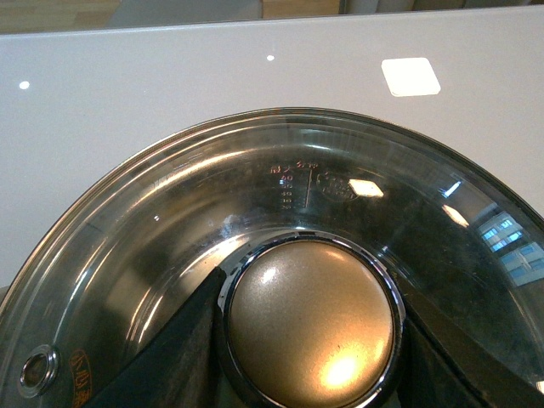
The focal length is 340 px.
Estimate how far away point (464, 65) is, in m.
0.427
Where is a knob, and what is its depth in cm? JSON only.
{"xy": [310, 326], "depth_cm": 7.8}
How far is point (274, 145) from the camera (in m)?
0.184
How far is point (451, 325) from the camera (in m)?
0.075
